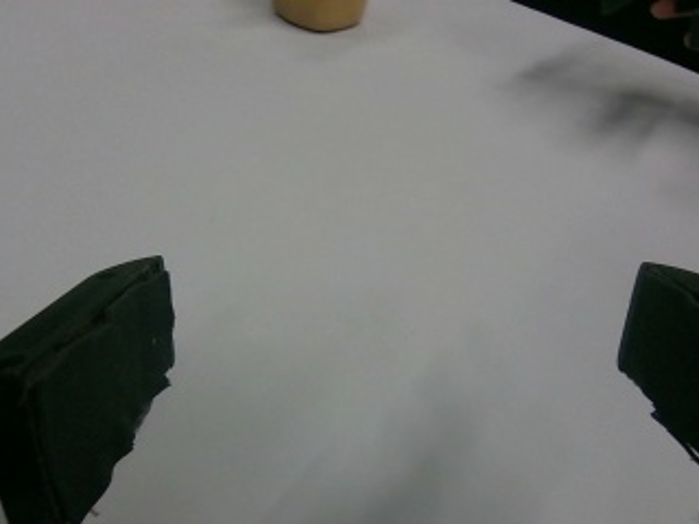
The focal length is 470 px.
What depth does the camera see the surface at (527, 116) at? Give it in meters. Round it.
From the viewpoint of this photo, the surface at (527, 116) is 0.34m away.
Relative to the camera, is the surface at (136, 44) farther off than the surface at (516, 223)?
Yes
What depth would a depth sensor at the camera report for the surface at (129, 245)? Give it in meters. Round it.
Looking through the camera, the surface at (129, 245) is about 0.19m away.
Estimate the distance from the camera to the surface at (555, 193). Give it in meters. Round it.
The distance between the camera and the surface at (555, 193) comes out to 0.28m.
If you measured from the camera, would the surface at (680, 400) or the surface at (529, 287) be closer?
Comparing the surface at (680, 400) with the surface at (529, 287), the nearer to the camera is the surface at (680, 400).
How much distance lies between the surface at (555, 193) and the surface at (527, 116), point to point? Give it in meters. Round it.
Measured in 3D, the distance from the surface at (555, 193) to the surface at (527, 116) is 0.10m.
